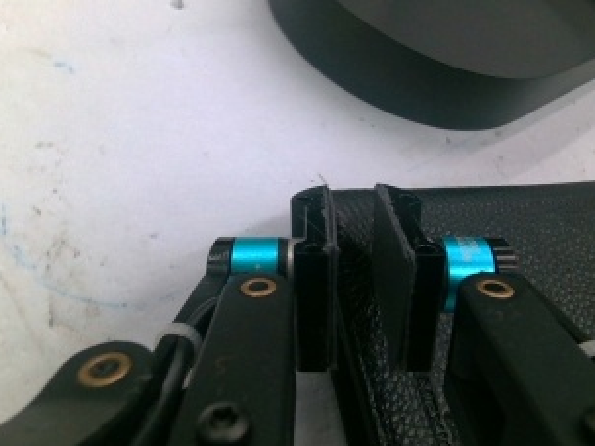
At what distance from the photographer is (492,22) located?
24.3cm

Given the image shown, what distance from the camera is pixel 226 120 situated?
0.503 feet

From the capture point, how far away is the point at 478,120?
17.9 centimetres

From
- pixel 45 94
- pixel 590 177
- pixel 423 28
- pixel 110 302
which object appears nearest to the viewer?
pixel 110 302

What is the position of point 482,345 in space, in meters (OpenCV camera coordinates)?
(0.028, 0.018, 0.062)

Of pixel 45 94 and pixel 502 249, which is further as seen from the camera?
pixel 45 94

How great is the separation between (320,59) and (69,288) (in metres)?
0.127

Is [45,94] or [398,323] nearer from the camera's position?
[398,323]

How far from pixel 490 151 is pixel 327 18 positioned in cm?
8.9

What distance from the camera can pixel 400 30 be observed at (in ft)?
0.696

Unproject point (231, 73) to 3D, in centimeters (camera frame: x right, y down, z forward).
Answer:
(-2.6, -5.9, 16.7)

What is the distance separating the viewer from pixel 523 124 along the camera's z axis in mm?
198

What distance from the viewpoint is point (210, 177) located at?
0.139 m

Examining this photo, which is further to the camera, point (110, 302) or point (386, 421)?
point (110, 302)

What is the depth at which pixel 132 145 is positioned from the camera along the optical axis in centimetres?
13.8

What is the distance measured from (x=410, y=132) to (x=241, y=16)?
90 mm

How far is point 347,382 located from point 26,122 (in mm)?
122

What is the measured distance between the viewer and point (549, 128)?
202 millimetres

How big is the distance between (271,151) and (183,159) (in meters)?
0.030

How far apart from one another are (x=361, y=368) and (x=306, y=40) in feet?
0.450

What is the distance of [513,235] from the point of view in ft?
0.412

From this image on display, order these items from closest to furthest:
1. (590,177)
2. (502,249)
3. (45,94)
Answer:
(502,249)
(45,94)
(590,177)

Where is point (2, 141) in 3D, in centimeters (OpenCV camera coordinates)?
(-8.7, -2.4, 12.8)
